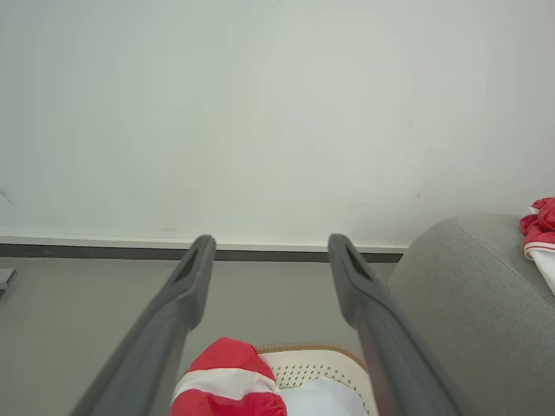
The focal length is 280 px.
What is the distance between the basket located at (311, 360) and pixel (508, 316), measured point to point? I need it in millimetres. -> 312 millimetres
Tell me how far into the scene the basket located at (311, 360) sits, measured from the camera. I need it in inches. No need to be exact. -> 19 inches
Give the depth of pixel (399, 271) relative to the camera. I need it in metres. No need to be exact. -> 0.65 metres
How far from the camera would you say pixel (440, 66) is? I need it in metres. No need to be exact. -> 0.64 metres
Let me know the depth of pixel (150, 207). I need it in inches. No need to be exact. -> 26 inches
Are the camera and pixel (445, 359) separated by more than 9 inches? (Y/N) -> Y
